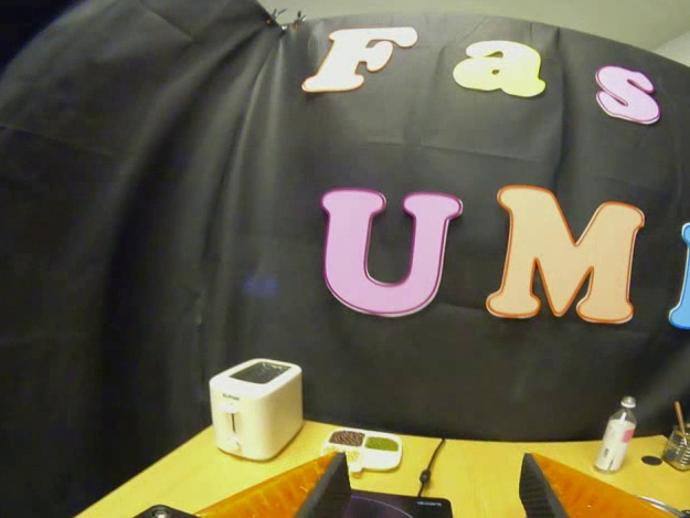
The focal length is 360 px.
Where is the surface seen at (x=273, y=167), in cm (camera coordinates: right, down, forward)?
(-17.6, -24.2, 79.5)

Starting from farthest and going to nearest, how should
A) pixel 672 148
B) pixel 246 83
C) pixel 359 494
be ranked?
pixel 246 83 > pixel 672 148 > pixel 359 494

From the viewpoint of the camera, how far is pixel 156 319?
2.336 feet

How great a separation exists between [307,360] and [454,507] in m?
0.470

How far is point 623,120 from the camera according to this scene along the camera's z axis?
0.559 meters

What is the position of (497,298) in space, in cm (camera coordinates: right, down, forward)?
(29.5, 8.6, 63.6)

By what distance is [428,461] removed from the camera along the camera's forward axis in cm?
56.4

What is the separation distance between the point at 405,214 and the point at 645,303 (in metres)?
0.564

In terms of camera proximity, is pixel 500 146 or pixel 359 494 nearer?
pixel 359 494

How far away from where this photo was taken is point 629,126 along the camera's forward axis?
55.4 centimetres

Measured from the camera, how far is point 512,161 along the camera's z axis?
635 millimetres

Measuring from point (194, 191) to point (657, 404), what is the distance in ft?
4.038

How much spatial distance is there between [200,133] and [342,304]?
0.569 m

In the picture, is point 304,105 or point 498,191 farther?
point 304,105

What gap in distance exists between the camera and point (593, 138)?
0.582 metres

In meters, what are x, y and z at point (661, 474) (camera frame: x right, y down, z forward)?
(0.595, 0.479, 0.349)

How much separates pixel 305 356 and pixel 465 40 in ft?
3.091

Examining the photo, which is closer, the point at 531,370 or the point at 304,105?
the point at 531,370

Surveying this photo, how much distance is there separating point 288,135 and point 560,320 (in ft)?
2.501

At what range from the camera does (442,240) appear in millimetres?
672

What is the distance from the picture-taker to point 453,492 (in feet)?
1.472

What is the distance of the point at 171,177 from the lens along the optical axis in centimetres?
70.3

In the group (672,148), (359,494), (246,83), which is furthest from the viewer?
(246,83)
